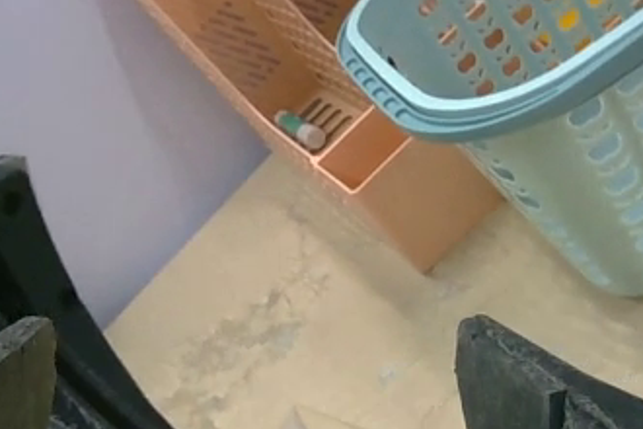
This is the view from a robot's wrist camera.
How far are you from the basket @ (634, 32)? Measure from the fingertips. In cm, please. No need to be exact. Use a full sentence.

Measured at the fingertips, my distance to the basket @ (634, 32) is 22 centimeters.

